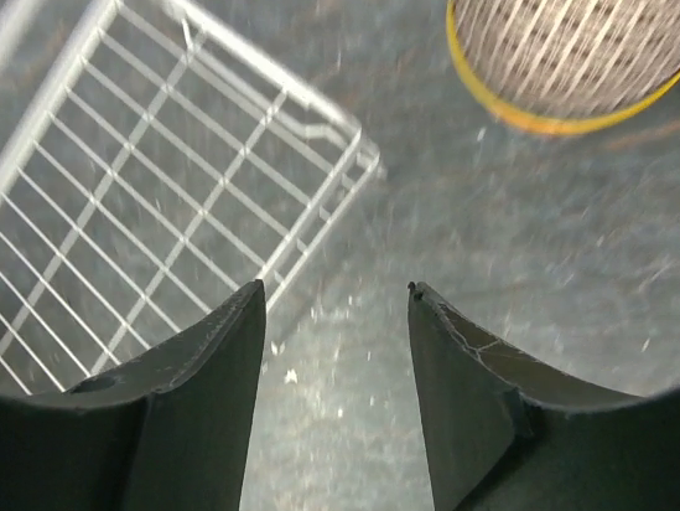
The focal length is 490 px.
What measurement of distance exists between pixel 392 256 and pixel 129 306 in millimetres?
233

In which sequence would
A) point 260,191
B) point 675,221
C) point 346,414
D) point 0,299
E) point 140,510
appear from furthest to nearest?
point 0,299, point 260,191, point 346,414, point 675,221, point 140,510

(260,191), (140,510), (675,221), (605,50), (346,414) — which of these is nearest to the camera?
(140,510)

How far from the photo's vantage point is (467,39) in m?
0.238

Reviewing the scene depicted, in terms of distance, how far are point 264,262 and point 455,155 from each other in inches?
6.57

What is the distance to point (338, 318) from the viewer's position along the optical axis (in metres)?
0.366

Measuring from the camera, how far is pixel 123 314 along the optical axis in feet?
1.376

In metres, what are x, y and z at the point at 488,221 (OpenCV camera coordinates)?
(0.104, -0.024, 0.338)

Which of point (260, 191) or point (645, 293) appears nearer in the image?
point (645, 293)

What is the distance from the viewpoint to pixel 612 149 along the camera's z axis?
0.317 meters

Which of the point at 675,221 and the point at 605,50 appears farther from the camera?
the point at 675,221

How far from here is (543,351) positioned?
0.325 meters

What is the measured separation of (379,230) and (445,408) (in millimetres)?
266

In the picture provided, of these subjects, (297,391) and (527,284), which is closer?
(527,284)

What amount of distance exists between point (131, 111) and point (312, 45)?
0.173 m

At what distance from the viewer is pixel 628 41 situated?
0.215m

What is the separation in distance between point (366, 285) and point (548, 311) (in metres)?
0.127

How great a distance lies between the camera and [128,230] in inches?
16.58

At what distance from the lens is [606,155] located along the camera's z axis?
31.8 centimetres

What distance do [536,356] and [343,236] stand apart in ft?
0.523

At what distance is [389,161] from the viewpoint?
358 mm

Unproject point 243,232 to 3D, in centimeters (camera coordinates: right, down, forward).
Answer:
(-7.8, -1.9, 39.0)

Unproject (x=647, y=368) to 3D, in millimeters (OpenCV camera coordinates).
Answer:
(197, 73, 308)
